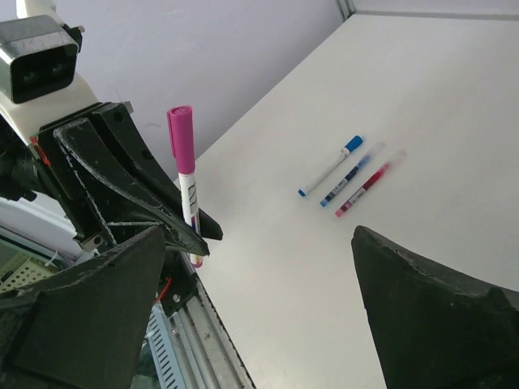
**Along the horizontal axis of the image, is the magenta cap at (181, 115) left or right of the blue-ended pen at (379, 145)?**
left

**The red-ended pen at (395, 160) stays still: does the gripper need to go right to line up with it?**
yes

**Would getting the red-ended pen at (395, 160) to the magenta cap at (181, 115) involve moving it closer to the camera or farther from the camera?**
closer

